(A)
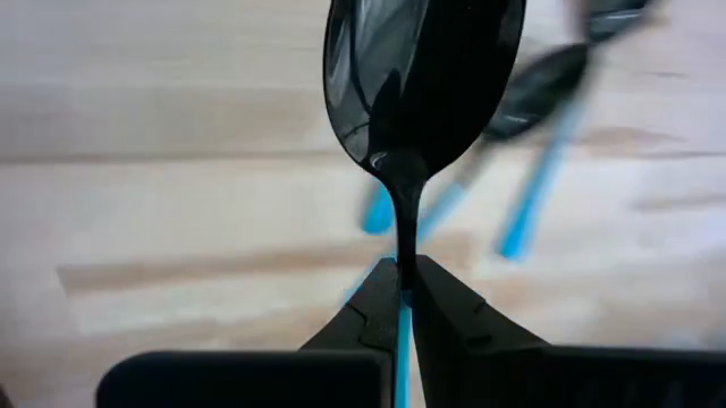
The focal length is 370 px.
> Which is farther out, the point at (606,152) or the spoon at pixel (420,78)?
point at (606,152)
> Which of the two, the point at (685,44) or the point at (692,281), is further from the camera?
point at (692,281)
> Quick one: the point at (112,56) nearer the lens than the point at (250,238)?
yes
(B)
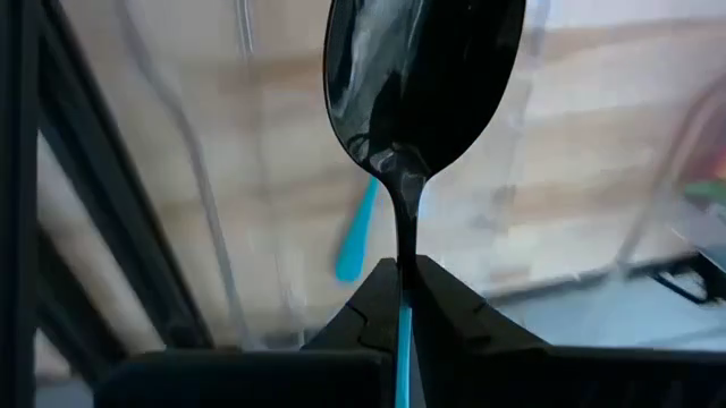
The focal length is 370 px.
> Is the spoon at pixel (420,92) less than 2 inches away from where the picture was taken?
no
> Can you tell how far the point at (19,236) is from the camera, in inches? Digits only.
4.5
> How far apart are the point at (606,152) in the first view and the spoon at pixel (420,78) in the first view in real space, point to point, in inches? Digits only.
8.2
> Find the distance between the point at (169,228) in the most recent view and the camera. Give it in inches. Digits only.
8.1
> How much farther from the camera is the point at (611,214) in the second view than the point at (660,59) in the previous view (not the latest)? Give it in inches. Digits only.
1.5
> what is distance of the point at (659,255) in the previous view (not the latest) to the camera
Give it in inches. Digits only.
12.5
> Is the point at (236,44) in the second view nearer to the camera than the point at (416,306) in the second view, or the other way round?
point at (416,306) in the second view
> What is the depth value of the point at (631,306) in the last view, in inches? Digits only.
12.6
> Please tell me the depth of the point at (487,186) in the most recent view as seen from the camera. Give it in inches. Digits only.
8.8
